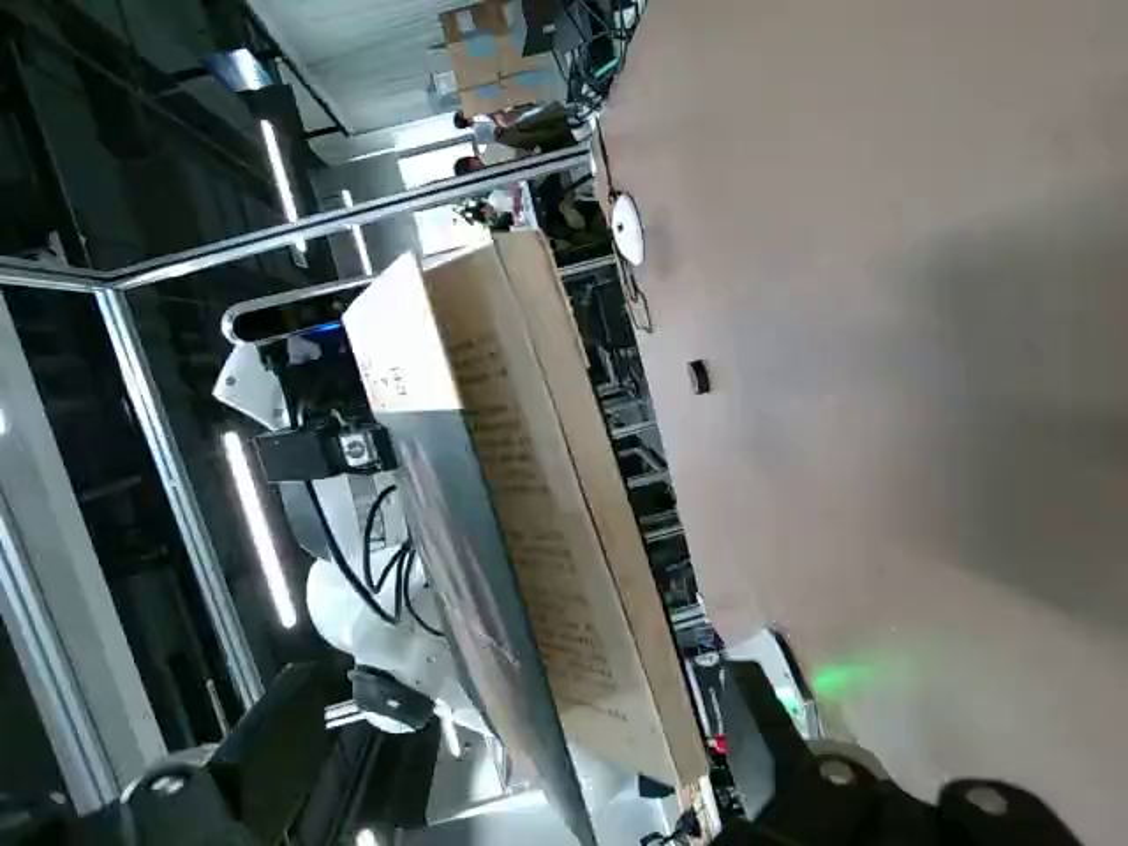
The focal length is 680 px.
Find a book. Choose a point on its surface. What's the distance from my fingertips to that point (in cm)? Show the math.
Where the fingertips would meet: at (528, 665), depth ≈ 15.6 cm
Book: at (467, 351), depth ≈ 24.4 cm
Ahead = object depth - fingertip depth = 24.4 - 15.6 = 8.8 cm
Right of the fingertips ≈ -2.7 cm
Down from the fingertips ≈ -8.1 cm
Total distance = sqrt(ahead^2 + right^2 + down^2) = sqrt(8.8^2 + (-2.7)^2 + (-8.1)^2) = 12.3 cm
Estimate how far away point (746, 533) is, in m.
1.108
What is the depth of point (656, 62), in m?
0.927
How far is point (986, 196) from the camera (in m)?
0.389
